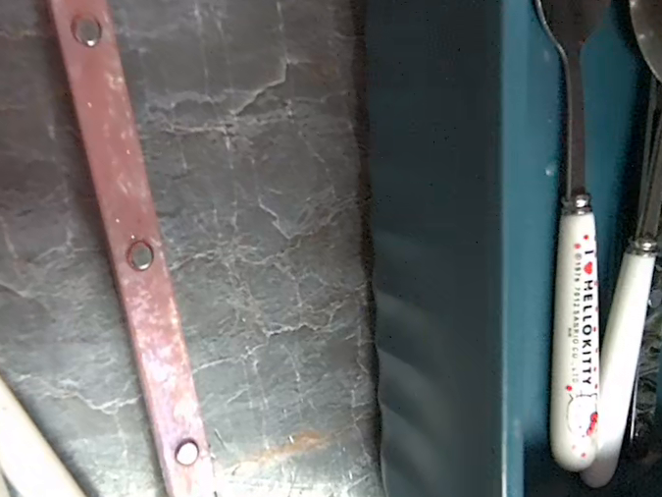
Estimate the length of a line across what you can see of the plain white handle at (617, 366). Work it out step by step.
True span ≈ 7.7 cm
Endpoints: (598, 487), (637, 252)
Apparent span = sqrt((637 - 598)^2 + (487 - 252)^2) = 238 px
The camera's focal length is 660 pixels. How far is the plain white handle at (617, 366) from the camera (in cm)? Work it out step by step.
Distance from the camera = focal length * true span / apparent span = 660 * 7.7 / 238 = 21.4 cm
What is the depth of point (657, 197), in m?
0.214
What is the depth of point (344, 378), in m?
0.191
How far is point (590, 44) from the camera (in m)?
0.205
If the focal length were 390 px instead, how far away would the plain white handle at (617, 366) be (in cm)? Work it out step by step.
Distance from the camera = focal length * true span / apparent span = 390 * 7.7 / 238 = 12.6 cm
